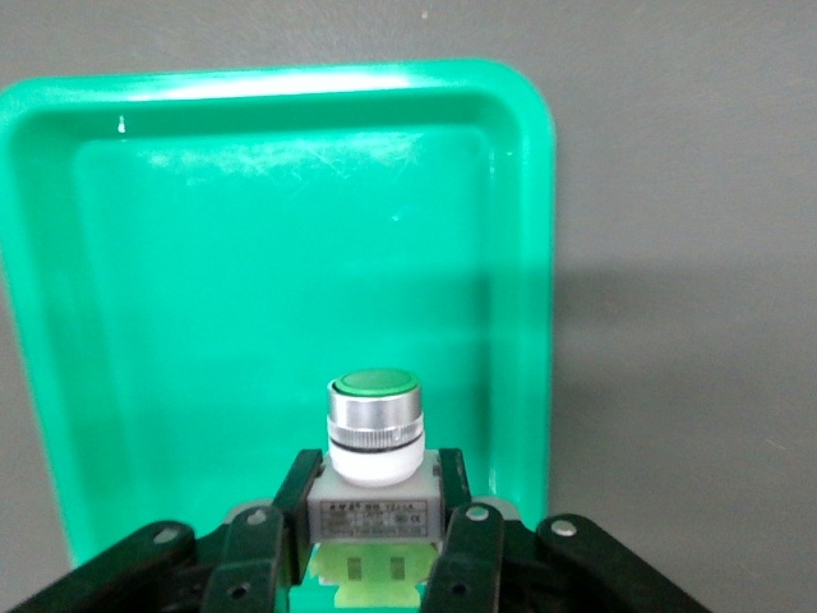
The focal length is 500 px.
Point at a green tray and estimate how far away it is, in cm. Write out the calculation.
Pixel: (227, 242)
Edge pixels: (15, 322), (551, 298)
Size in pixels = √((551 − 15)² + (322 − 298)²) = 537 px
Physical size ≈ 26.0 cm
Depth = focal length × physical size ÷ size in pixels = 500 × 26.0 ÷ 537 = 24.2 cm
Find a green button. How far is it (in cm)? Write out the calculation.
Pixel: (375, 382)
Edge pixels: (335, 383), (418, 383)
Size in pixels = 418 − 335 = 83 px
Physical size ≈ 2.4 cm
Depth = focal length × physical size ÷ size in pixels = 500 × 2.4 ÷ 83 = 14.5 cm
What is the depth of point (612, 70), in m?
0.236
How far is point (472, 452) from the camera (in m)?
0.281
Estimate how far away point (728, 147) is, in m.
0.243
